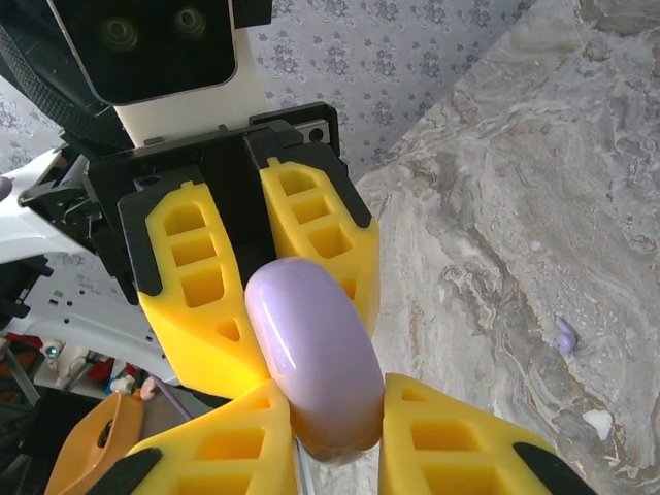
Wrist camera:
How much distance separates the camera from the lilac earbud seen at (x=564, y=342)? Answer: 35.1 cm.
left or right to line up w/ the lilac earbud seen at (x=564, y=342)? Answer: Right.
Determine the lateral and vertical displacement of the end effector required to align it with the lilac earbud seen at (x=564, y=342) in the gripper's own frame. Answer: Right: 20.5 cm / down: 15.3 cm.
